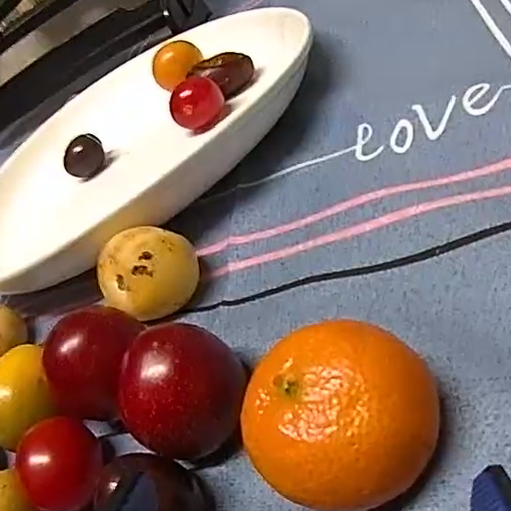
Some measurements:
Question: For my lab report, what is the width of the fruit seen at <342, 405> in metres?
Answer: Around 0.044m.

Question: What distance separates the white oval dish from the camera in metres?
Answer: Around 0.327m.

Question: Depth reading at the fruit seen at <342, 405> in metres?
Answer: Around 0.117m.

